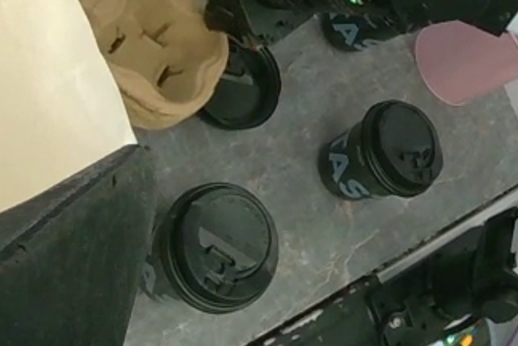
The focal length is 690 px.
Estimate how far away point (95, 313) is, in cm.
11.5
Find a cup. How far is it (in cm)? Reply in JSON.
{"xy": [378, 162], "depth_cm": 60.5}
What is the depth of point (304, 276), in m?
0.63
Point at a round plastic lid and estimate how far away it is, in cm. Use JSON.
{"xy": [221, 247], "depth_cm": 47.8}
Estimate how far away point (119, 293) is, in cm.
12.7
